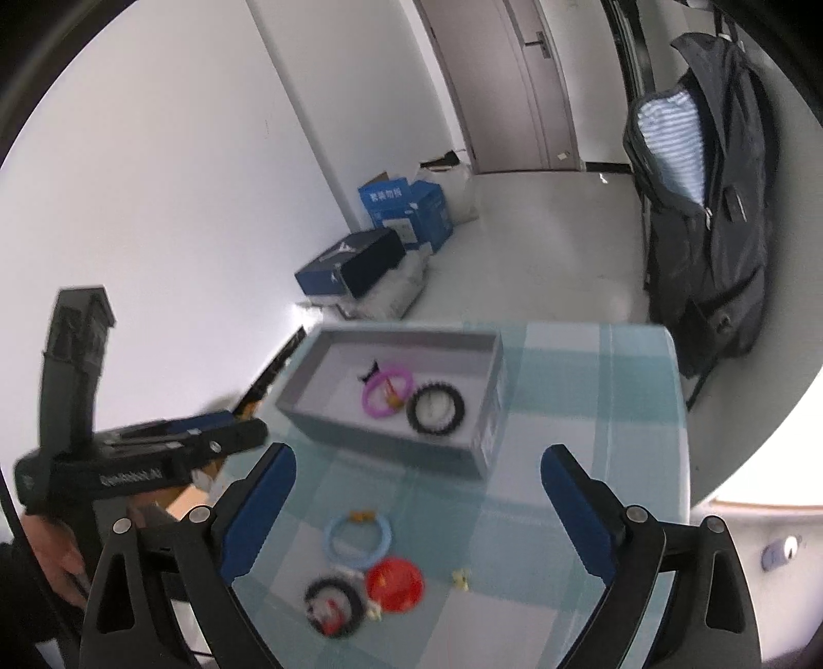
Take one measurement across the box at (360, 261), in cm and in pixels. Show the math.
Actual size ≈ 40.1 cm
Edge pixels: (308, 296), (398, 236)
Size in pixels = √((398 − 308)² + (296 − 236)²) = 108 px
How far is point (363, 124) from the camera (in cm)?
124.0
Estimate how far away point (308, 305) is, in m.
1.113
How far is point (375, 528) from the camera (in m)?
0.218
